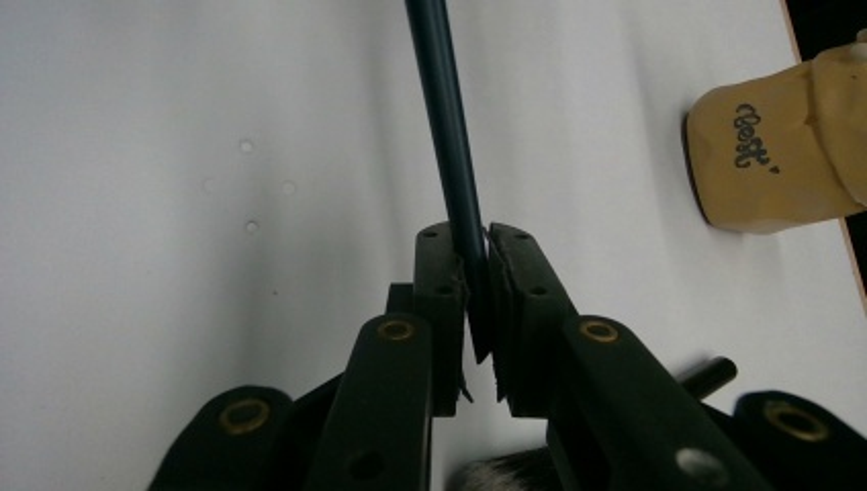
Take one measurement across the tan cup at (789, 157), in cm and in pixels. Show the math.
Physical size ≈ 7.3 cm
Opposite edges: (772, 75), (804, 223)
Size in pixels = √((804 − 772)² + (223 − 75)²) = 151 px
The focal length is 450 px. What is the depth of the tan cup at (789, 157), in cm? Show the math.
Distance = focal length × physical size ÷ size in pixels = 450 × 7.3 ÷ 151 = 21.8 cm
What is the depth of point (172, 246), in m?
0.105
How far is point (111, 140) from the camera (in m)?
0.103
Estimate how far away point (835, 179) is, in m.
0.192
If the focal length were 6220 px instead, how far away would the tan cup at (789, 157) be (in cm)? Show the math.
Distance = focal length × physical size ÷ size in pixels = 6220 × 7.3 ÷ 151 = 300.7 cm
